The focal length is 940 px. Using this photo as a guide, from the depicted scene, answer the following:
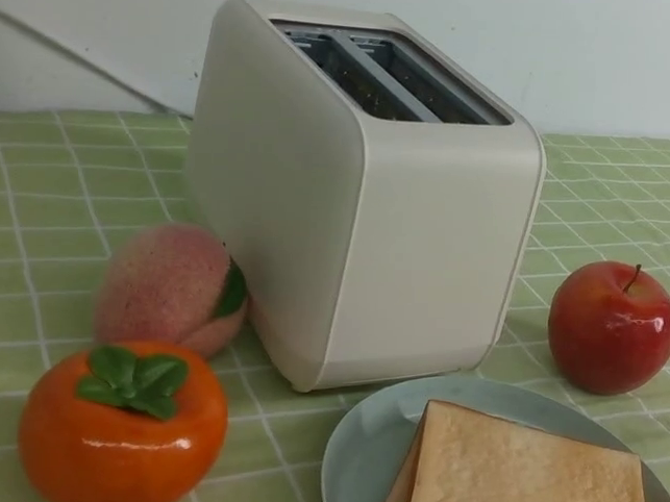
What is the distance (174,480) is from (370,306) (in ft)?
0.43

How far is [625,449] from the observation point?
50.1 cm

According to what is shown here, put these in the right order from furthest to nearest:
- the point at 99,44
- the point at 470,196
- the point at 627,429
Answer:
the point at 99,44 → the point at 627,429 → the point at 470,196

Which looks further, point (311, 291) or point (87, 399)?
point (311, 291)

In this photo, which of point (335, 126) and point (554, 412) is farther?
point (554, 412)

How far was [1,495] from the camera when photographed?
42.6 centimetres

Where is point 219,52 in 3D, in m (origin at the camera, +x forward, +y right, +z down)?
(0.562, -0.068, -0.117)

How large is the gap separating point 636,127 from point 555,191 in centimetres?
22.5

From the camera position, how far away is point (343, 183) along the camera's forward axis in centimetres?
43.7

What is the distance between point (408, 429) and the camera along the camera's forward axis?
0.51 meters

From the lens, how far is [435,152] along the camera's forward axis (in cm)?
44.7

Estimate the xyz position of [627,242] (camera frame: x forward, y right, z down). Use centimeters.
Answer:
(78.2, 24.9, -0.7)

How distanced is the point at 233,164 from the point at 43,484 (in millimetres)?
213

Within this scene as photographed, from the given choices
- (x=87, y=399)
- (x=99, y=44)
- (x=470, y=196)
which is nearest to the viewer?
(x=87, y=399)

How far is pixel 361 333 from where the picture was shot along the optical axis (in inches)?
18.95

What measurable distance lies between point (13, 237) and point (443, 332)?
26.8 cm

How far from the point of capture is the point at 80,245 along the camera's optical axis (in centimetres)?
59.5

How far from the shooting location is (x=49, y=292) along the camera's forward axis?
547mm

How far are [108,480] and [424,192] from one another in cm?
18.8

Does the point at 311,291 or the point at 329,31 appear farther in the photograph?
the point at 329,31

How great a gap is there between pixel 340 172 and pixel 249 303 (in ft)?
0.38

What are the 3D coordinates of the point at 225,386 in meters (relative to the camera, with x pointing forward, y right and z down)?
(0.505, -0.057, 0.071)

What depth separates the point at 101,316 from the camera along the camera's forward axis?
18.76 inches
